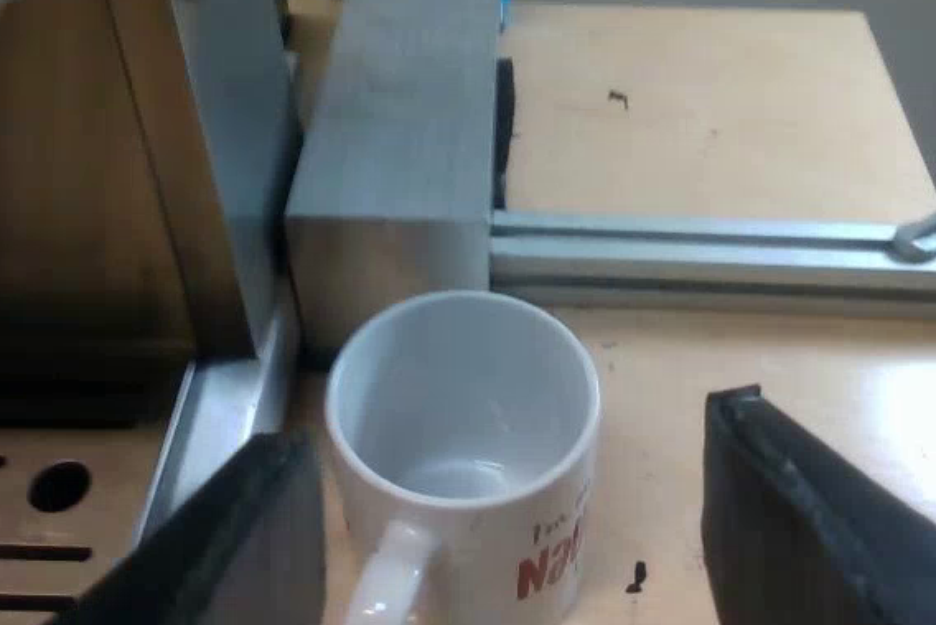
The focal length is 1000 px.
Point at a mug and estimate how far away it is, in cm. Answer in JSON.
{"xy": [468, 406], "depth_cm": 35.0}
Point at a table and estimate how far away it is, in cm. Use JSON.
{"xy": [724, 126], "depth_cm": 55.0}
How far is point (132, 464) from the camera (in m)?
0.32
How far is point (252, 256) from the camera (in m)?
0.35
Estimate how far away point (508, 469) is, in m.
0.36
